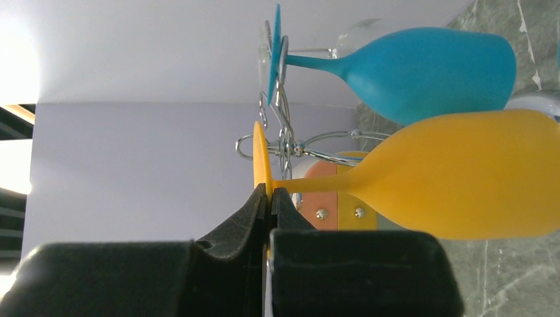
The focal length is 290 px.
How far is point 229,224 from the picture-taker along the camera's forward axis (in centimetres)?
9.1

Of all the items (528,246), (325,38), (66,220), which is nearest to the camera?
(528,246)

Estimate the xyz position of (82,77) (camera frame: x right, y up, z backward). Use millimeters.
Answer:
(-462, 182, -648)

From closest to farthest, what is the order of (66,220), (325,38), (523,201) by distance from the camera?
1. (523,201)
2. (325,38)
3. (66,220)

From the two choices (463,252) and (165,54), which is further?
(165,54)

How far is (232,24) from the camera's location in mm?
501

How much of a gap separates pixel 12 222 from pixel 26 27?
2512mm

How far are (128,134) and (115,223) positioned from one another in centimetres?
23.2

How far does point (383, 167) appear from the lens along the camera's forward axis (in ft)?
0.52

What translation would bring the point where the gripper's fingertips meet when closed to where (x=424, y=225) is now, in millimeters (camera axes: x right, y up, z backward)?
(80, -17, -1)

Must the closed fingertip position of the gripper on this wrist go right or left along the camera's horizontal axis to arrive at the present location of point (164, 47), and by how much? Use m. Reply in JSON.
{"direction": "left", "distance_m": 0.232}

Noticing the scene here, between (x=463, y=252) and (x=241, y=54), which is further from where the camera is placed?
(x=241, y=54)

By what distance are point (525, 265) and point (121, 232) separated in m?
0.79

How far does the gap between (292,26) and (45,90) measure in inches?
25.00

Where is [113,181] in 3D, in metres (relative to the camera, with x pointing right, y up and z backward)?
(-0.438, -0.062, -0.728)

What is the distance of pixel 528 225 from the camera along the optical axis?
14.6 centimetres

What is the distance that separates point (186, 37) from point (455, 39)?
0.47 m

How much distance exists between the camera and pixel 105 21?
484mm

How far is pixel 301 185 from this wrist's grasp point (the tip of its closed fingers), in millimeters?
15

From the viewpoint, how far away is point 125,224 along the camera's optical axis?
710 millimetres

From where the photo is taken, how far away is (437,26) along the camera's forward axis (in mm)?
509

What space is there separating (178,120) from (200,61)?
0.24 metres

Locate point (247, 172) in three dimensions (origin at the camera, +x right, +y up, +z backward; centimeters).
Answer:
(-10.5, -4.3, -79.6)

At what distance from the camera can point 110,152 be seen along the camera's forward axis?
741 mm

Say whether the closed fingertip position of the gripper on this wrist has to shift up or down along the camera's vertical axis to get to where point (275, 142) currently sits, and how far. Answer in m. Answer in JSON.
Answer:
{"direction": "up", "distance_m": 0.033}

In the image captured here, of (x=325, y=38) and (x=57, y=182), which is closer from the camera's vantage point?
(x=325, y=38)

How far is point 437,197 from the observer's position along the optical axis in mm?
146
